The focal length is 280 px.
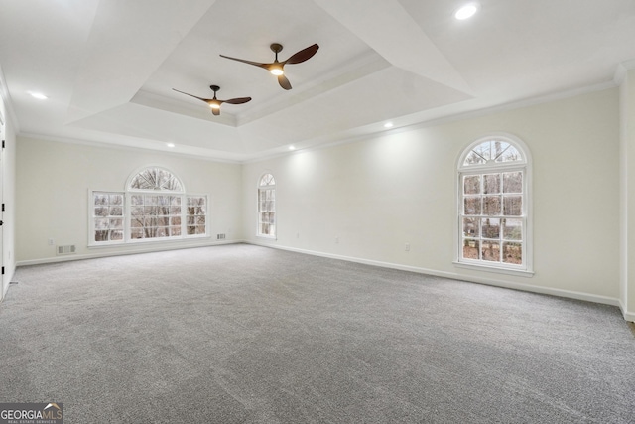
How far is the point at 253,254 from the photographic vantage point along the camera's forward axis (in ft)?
22.5

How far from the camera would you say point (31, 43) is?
2.54 metres

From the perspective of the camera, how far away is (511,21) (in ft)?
7.63

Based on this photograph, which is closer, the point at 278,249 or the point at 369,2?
the point at 369,2

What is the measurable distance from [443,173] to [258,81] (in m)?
3.34

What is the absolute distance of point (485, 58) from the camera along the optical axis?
2883 millimetres

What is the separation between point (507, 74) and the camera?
3.22m

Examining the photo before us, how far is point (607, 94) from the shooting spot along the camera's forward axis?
11.3 feet

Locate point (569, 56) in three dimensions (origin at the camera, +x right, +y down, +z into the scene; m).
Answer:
(2.49, -1.54, 2.82)

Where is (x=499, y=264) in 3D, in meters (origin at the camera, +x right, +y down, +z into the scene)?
(2.74, 0.79, 4.29)

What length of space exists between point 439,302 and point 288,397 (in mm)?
2451

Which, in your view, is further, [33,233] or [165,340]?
[33,233]

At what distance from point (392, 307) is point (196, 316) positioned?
7.25 ft

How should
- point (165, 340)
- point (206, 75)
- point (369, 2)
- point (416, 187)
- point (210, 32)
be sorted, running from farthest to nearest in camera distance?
1. point (416, 187)
2. point (206, 75)
3. point (210, 32)
4. point (165, 340)
5. point (369, 2)

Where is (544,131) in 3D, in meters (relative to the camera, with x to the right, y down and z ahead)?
(3.09, -1.09, 3.88)

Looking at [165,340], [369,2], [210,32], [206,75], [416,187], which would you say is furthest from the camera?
[416,187]

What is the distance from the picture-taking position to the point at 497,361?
7.24 ft

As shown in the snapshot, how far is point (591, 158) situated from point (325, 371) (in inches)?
162

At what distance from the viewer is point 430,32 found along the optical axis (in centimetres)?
248

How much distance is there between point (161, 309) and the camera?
3.28 m

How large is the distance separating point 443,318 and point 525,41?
9.12 ft

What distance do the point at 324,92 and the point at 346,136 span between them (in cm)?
160

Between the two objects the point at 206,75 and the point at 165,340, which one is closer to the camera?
the point at 165,340
